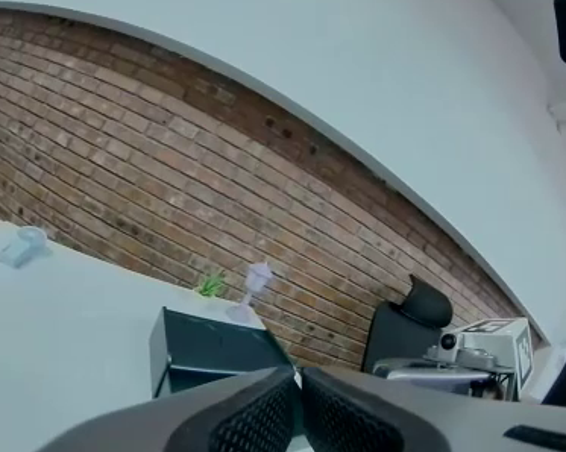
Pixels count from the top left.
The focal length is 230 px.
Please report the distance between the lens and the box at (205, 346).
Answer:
329 mm
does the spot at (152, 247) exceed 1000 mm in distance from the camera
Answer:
No
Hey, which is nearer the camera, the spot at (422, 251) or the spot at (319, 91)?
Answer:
The spot at (319, 91)
